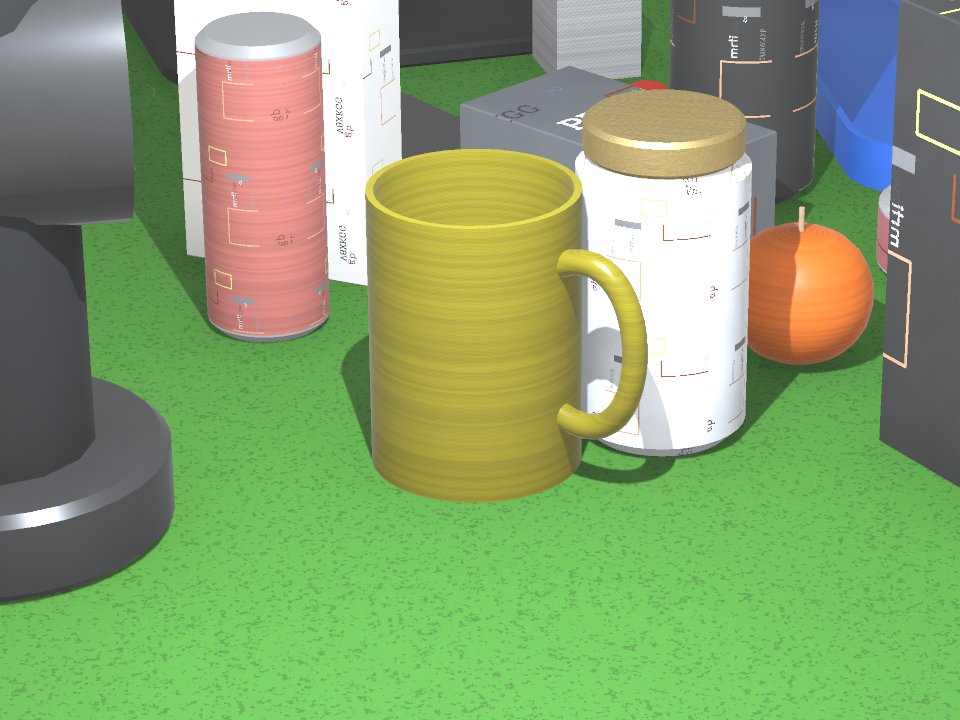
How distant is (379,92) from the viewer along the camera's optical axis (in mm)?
1423

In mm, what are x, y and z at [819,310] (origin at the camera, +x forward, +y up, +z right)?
(1333, 20, 140)

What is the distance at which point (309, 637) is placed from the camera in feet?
3.80

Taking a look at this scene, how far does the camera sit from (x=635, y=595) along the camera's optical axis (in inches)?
46.66

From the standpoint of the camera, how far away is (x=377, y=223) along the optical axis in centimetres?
122.9

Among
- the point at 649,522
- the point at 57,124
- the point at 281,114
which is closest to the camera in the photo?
the point at 57,124

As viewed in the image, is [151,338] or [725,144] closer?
[725,144]

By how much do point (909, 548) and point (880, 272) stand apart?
0.868 ft

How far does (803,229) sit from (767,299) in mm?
36

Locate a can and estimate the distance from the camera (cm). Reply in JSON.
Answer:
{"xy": [263, 175], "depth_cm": 135.7}

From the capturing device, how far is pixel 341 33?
4.596ft

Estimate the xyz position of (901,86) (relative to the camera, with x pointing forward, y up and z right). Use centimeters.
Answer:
(123.4, 10.4, 16.0)

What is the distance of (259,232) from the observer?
1367mm

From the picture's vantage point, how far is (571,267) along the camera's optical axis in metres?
1.22

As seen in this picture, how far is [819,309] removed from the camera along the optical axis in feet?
4.37

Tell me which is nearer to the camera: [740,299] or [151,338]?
[740,299]

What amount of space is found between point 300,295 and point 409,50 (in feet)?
1.16

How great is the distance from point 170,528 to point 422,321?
0.410 ft
